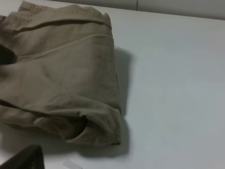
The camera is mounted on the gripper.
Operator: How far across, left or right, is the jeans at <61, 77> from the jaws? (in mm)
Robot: About 110 millimeters to the left, I think.
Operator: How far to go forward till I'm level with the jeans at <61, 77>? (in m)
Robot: Around 0.271 meters to go.
